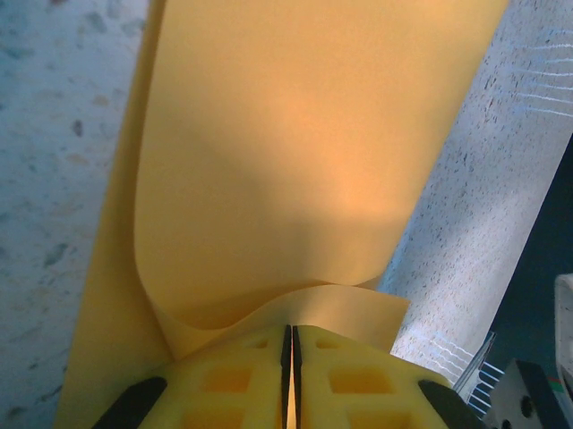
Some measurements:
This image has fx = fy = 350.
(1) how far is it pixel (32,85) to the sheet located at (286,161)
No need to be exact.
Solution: 44 mm
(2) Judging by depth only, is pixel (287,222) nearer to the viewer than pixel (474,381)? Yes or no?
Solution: yes
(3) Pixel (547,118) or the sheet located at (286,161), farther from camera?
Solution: pixel (547,118)
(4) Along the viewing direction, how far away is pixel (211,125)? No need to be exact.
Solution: 57 mm
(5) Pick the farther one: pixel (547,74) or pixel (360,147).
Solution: pixel (547,74)
